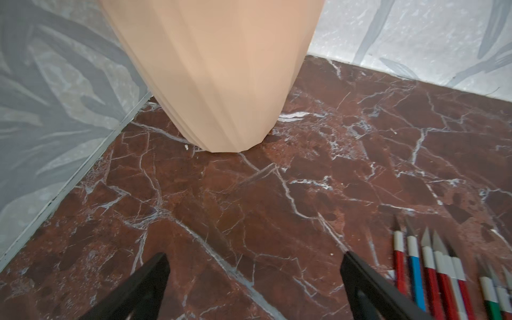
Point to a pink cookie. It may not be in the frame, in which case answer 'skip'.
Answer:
skip
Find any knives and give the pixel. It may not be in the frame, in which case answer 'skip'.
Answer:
column 432, row 277
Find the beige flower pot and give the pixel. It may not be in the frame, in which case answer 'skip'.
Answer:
column 215, row 68
